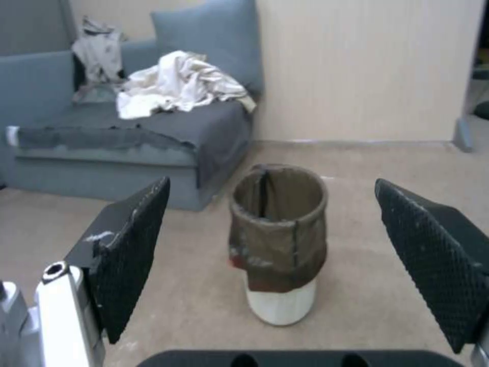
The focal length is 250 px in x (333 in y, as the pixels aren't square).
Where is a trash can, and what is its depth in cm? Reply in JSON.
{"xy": [279, 200], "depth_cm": 75.0}
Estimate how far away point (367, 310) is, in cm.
64.9
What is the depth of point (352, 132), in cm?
154.0
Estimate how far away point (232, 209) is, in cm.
58.9
